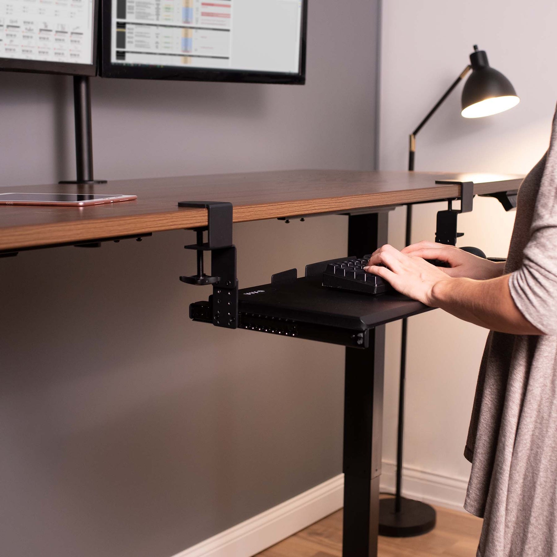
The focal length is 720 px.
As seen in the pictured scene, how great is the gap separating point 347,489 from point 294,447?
797mm

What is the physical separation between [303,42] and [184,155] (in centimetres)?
48

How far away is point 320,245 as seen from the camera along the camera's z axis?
105 inches

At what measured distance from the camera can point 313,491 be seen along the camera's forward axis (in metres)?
2.80

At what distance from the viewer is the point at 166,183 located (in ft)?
4.87

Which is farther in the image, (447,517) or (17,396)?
(447,517)

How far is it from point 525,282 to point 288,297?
1.19 ft

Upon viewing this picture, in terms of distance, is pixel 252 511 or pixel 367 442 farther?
pixel 252 511

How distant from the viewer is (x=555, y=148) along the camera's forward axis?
3.39ft

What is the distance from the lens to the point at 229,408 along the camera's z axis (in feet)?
7.79

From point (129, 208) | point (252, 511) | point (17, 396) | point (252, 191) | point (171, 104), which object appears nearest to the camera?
point (129, 208)

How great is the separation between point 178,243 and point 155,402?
47cm

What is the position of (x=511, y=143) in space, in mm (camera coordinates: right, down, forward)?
(841, -488, 2598)

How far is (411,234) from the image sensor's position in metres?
2.87

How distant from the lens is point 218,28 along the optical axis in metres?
1.87

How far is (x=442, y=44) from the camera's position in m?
2.71

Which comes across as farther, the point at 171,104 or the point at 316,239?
the point at 316,239

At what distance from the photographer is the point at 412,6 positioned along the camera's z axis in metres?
2.76

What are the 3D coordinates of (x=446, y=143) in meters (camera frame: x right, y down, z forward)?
(0.64, -0.52, 2.75)

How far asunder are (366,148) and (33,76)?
1.50 m

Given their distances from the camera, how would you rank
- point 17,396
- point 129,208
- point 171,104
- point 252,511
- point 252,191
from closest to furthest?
point 129,208
point 252,191
point 17,396
point 171,104
point 252,511

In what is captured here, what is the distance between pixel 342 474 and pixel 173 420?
107cm

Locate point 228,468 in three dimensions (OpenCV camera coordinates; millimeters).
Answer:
(-166, 633, 2396)
